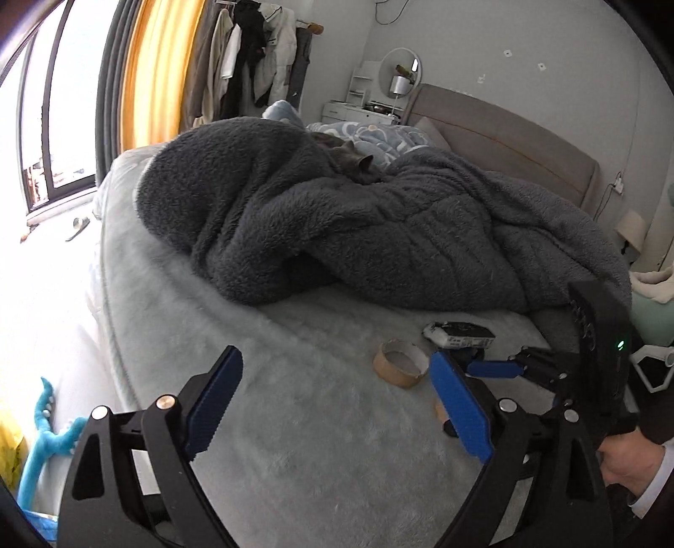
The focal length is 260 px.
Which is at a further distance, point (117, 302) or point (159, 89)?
point (159, 89)

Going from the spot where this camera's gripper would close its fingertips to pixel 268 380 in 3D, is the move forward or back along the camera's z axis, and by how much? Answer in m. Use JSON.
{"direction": "forward", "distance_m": 0.059}

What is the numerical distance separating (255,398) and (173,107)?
5.967ft

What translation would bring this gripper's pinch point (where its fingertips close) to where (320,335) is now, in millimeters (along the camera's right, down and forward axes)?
(-14, 20, 117)

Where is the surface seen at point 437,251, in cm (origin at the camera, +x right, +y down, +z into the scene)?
(12.9, -3.6, 30.9)

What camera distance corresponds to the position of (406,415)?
0.188 meters

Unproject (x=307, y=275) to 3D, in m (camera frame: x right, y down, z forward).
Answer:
(-0.029, -0.004, 0.272)

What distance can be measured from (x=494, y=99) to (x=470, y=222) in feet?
6.325

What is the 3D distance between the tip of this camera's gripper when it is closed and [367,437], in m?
0.093

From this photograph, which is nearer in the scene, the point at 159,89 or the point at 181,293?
the point at 181,293

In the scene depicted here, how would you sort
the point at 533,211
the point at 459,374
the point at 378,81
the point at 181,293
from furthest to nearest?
the point at 378,81
the point at 533,211
the point at 181,293
the point at 459,374

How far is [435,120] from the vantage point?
1.573 metres

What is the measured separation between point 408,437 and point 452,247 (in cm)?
24.3

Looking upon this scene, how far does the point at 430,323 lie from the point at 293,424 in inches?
7.55

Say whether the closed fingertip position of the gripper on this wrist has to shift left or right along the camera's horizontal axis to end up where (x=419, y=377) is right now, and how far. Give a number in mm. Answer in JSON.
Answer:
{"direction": "right", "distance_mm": 75}

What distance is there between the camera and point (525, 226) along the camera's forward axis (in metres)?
0.363

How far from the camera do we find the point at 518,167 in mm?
1273

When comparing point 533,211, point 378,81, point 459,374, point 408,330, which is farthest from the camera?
point 378,81

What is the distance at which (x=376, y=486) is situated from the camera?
0.134 metres

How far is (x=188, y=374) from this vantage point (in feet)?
0.576

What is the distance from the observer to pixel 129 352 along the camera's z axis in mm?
179

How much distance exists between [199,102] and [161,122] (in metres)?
0.314

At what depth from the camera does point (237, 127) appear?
0.751ft

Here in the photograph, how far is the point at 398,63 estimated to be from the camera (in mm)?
1752

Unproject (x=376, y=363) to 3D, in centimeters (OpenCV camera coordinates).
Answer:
(3.7, 7.6, 22.5)

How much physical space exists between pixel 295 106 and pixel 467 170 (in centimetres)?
167.2

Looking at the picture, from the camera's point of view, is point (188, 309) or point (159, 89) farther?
point (159, 89)
